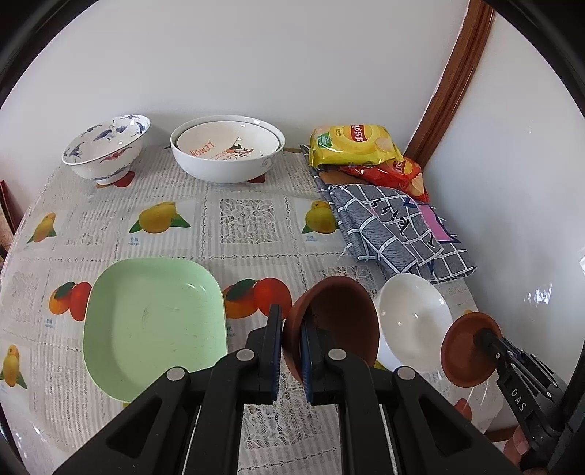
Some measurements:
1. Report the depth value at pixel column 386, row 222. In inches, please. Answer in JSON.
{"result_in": 13.3}
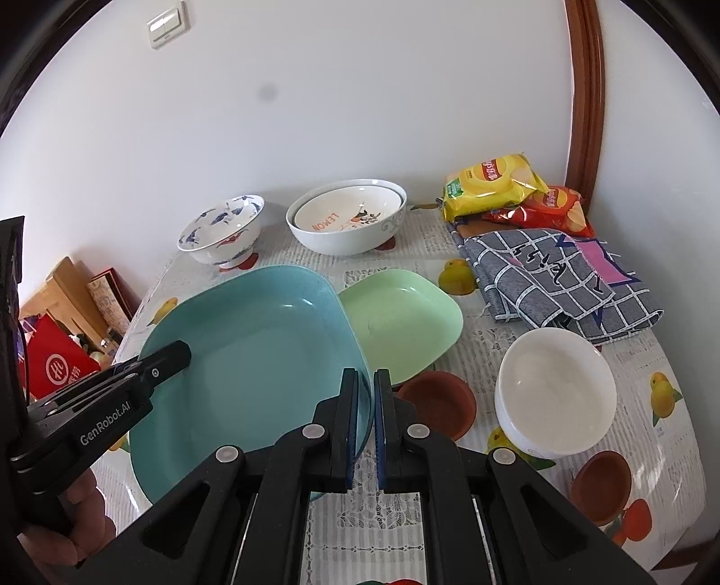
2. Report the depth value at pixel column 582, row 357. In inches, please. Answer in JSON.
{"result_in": 8.0}
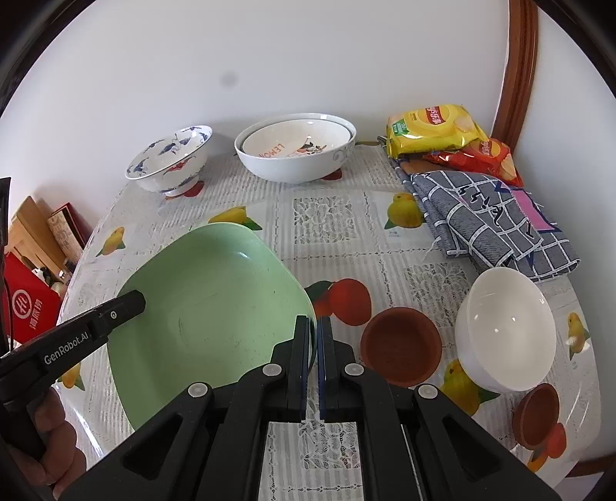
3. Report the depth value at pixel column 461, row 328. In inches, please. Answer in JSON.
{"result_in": 6.5}
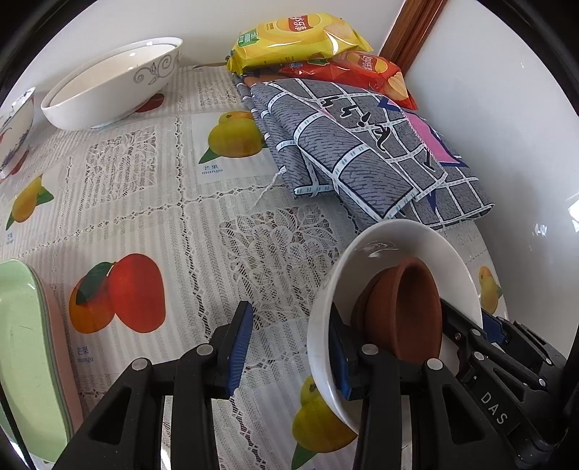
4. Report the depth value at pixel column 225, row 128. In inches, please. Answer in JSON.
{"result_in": 7.1}
